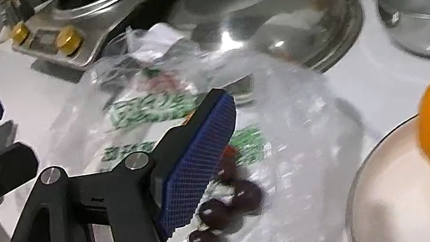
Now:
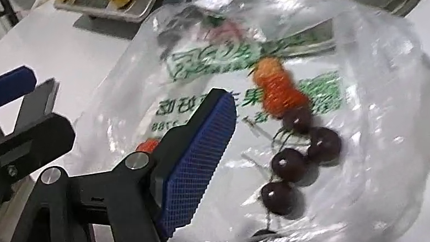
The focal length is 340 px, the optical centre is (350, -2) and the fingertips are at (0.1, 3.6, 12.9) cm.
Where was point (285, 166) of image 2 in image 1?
[209, 216]
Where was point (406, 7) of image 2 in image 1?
[336, 55]
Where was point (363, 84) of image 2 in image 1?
[277, 139]
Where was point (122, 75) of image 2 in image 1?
[66, 125]
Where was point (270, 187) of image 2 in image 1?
[197, 234]
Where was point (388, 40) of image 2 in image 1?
[302, 97]
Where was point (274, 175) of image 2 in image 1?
[201, 223]
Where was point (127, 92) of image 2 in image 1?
[72, 140]
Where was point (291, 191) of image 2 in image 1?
[216, 238]
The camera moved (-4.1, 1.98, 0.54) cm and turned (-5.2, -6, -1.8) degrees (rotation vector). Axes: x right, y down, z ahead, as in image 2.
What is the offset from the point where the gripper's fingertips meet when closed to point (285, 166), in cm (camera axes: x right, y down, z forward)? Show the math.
Same point in image 1: (209, 216)
Lens distortion: too large to triangulate
Estimated depth ≈ 21.6 cm
Right of the camera ≈ -4.6 cm
Down from the camera ≈ 11.9 cm
Offset = (right, down, depth) - fingertips = (-4.6, 11.9, 21.6) - (0.1, 3.6, 12.9) = (-4.7, 8.3, 8.7) cm
Would closing now pinch that exact spot? no
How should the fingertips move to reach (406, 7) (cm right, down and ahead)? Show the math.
Same point in image 1: (336, 55)
Lens distortion: small
Corrected for the turn = (336, 55) rotated by (5.2, 6, 1.8) degrees = (370, 24)
Shift in x = 370 - 406 = -36 px
Pixels from centre = 370 - 350 = 20 px
Depth = (focal length · move right - pixels from centre · move ahead) / shift = (340 · (-4.1) - 20 · 0.54) / (-36) = (-1394 - 10.8) / (-36) = -1404.8 / (-36) = 39.0 cm
Right of the camera = (x - centre x) · depth / focal length = (406 - 350) · 39.0 / 340 = 6.4 cm
Down from the camera = (y - centre y) · depth / focal length = (7 - (-2)) · 39.0 / 340 = 1.0 cm
Offset = (right, down, depth) - fingertips = (6.4, 1.0, 39.0) - (0.1, 3.6, 12.9) = (6.3, -2.6, 26.1) cm
Would closing now pinch that exact spot? no
